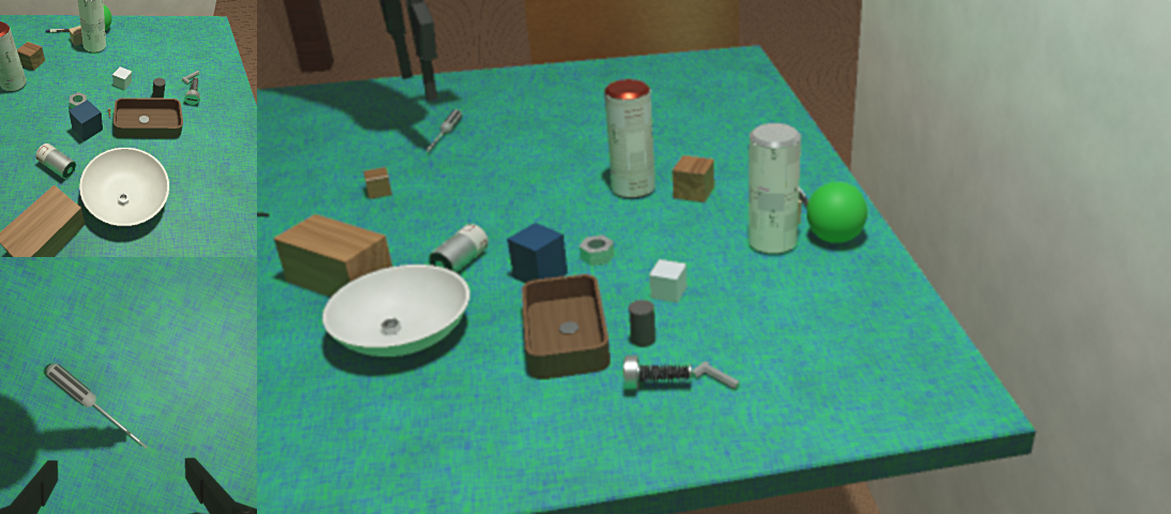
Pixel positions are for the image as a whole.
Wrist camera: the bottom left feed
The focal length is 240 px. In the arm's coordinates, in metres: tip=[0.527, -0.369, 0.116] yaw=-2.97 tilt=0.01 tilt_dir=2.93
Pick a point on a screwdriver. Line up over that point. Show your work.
Screwdriver: at (80, 393)
Where the gripper would land: (119, 432)
Offset right in the image ≈ -0.036 m
Offset up in the image ≈ 0.043 m
Image right, in the arm's axes = (cos(yaw), sin(yaw)) = (cos(-2.97), sin(-2.97)) = (-0.985, -0.171)
Image up, in the arm's axes = (-sin(yaw), cos(yaw)) = (0.171, -0.985)
Move = offset right · image right + offset up · image up = -0.036 · (-0.985, -0.171) + 0.043 · (0.171, -0.985) = (0.043, -0.036) m
New position = tip + move = (0.527, -0.369) + (0.043, -0.036) = (0.570, -0.405) m
Distance to move = √(0.043² + (-0.036)²) = 0.056 m
Lined up before moving (within 0.02 m)? 0.056 ≥ 0.02, so no
